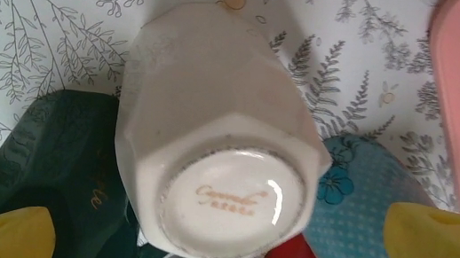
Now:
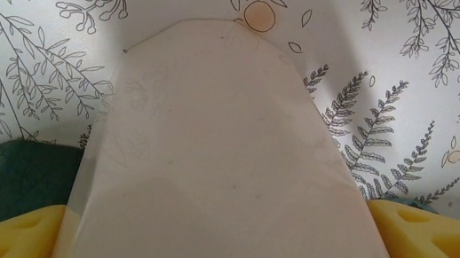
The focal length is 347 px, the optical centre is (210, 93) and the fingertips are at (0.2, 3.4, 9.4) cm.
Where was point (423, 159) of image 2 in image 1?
[365, 101]
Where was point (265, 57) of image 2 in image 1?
[241, 26]
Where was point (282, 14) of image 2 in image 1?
out of view
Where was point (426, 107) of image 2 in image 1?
[360, 60]
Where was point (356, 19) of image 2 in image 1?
out of view
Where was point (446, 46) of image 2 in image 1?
[367, 13]
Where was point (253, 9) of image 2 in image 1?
out of view
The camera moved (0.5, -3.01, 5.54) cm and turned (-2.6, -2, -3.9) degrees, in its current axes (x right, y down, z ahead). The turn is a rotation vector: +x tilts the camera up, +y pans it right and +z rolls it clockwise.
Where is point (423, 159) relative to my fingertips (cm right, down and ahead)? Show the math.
In image 1: (365, 101)
Lens distortion: small
Without the rotation = (365, 101) rotated by (2.6, 2, 3.9) degrees = (379, 96)
Parallax in y = 96 − 159 = -63 px
Pixels from centre = 96 − 93 = 3 px
Depth = (focal length × move down − pixels from centre × move ahead) ÷ parallax = (347 × (-3.01) − 3 × 5.54) ÷ (-63) = (-1044.47 − 16.62) ÷ (-63) = -1061.09 ÷ (-63) = 16.8 cm
Right of the camera = (x − centre x) × depth ÷ focal length = (423 − 210) × 16.8 ÷ 347 = 10.3 cm
Down from the camera = (y − centre y) × depth ÷ focal length = (159 − 93) × 16.8 ÷ 347 = 3.2 cm
From the fingertips = (right, down, depth) − fingertips = (10.3, 3.2, 16.8) − (0.2, 3.4, 9.4) = (10.1, -0.2, 7.4) cm
Between the fingers? no
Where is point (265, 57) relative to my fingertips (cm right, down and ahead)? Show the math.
In image 1: (241, 26)
Lens distortion: small
Without the rotation = (241, 26) rotated by (2.6, 2, 3.9) degrees = (259, 12)
Parallax in y = 12 − 57 = -45 px
Pixels from centre = 12 − 93 = -81 px
Depth = (focal length × move down − pixels from centre × move ahead) ÷ parallax = (347 × (-3.01) − (-81) × 5.54) ÷ (-45) = (-1044.47 − (-448.74)) ÷ (-45) = -595.73 ÷ (-45) = 13.2 cm
Right of the camera = (x − centre x) × depth ÷ focal length = (265 − 210) × 13.2 ÷ 347 = 2.1 cm
Down from the camera = (y − centre y) × depth ÷ focal length = (57 − 93) × 13.2 ÷ 347 = -1.4 cm
From the fingertips = (right, down, depth) − fingertips = (2.1, -1.4, 13.2) − (0.2, 3.4, 9.4) = (1.9, -4.8, 3.8) cm
Between the fingers? no
